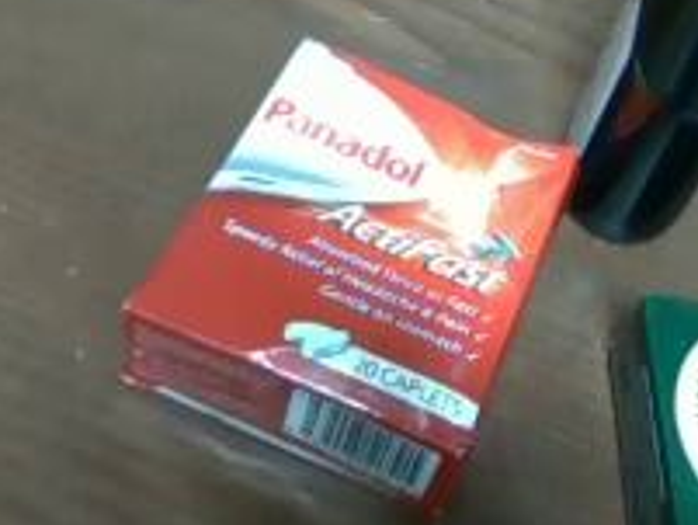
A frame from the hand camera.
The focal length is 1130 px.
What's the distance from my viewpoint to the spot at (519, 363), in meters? Around 0.260m
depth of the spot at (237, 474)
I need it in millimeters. Around 235mm
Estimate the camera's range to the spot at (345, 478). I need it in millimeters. Around 238mm
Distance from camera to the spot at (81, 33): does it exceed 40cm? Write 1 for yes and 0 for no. 0
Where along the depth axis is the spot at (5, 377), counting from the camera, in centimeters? Around 24.0cm
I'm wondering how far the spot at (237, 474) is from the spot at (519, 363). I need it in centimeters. Around 6.9cm
